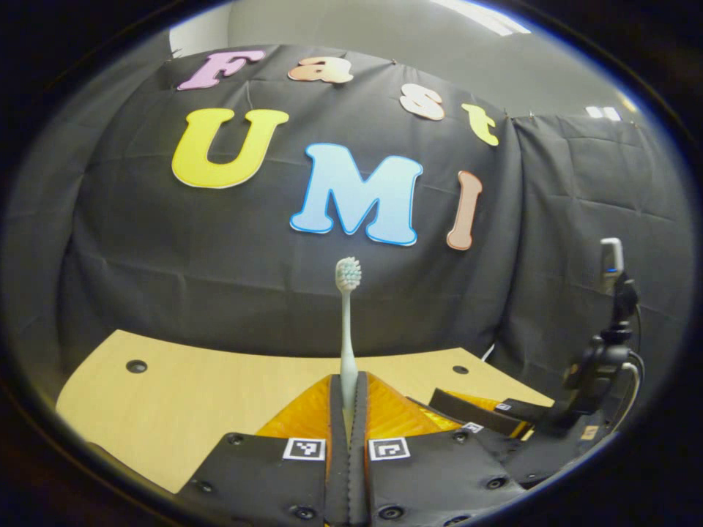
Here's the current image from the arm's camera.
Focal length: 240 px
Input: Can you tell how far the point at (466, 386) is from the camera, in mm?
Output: 557 mm
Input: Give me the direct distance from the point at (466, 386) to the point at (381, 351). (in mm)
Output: 338 mm
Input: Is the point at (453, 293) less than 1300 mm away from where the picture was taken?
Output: yes
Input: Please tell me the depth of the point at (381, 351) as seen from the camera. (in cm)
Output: 78.5 cm
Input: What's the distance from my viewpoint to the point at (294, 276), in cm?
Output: 67.0 cm
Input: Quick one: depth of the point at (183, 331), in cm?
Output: 56.5 cm
